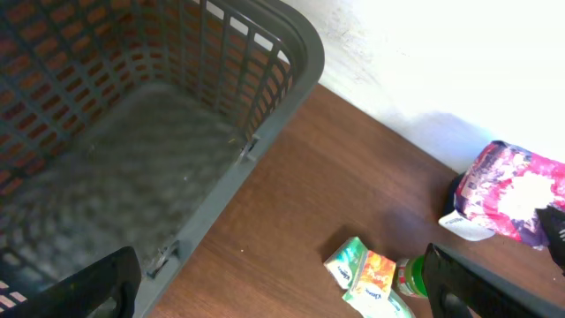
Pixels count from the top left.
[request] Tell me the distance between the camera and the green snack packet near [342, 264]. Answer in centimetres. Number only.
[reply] 47.3
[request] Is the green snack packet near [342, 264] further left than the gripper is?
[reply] no
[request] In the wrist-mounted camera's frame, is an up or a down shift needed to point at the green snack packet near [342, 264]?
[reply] down
